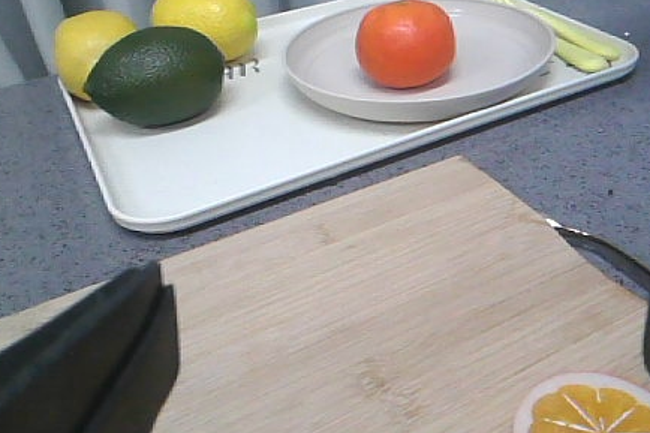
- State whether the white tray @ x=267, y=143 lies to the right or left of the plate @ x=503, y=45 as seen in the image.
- Left.
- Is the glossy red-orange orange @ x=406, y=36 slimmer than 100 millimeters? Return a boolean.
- True
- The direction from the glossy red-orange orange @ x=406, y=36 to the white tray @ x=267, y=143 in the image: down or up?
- Down.
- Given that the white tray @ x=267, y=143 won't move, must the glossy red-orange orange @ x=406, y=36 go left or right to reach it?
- Left.
